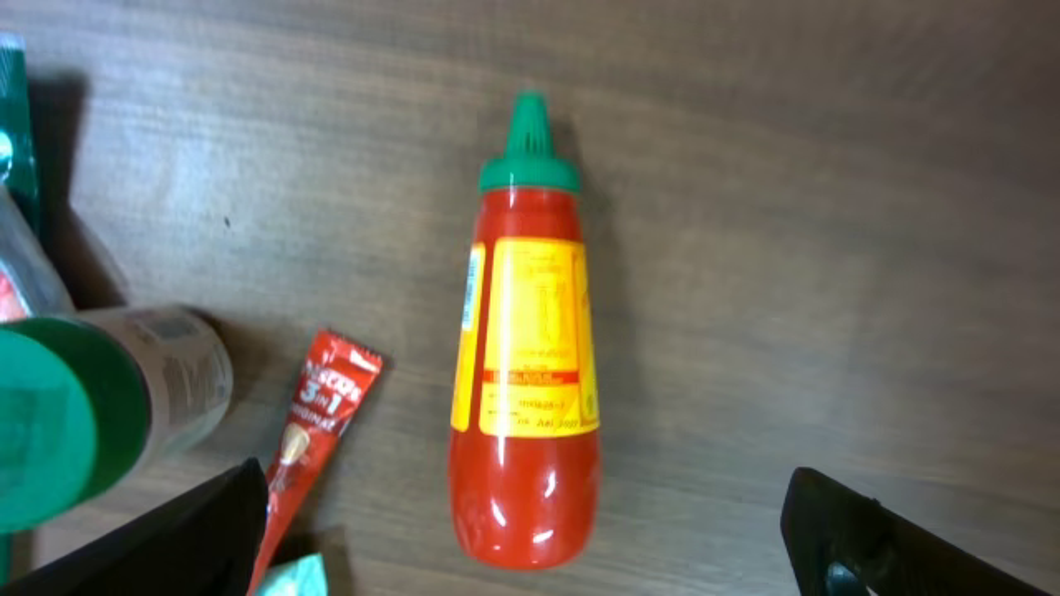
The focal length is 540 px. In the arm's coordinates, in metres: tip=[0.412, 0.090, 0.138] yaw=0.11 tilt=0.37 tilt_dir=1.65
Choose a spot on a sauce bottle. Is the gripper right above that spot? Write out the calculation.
Sauce bottle: pixel (529, 389)
Spot straight below the gripper: (522, 375)
Gap right in the image ≈ 0.002 m
Gap up in the image ≈ -0.005 m
Image right, in the arm's axes = (cos(yaw), sin(yaw)) = (cos(0.11), sin(0.11)) = (0.994, 0.110)
Image up, in the arm's axes = (-sin(yaw), cos(yaw)) = (-0.110, 0.994)
Move = gap right · image right + gap up · image up = 0.002 · (0.994, 0.110) + (-0.005) · (-0.110, 0.994) = (0.003, -0.005) m
Target = tip + move = (0.412, 0.090) + (0.003, -0.005) = (0.415, 0.085) m
Length of the move = √(0.003² + (-0.005)²) = 0.006 m
Lined up (within 0.02 m)? 0.006 < 0.02, so yes
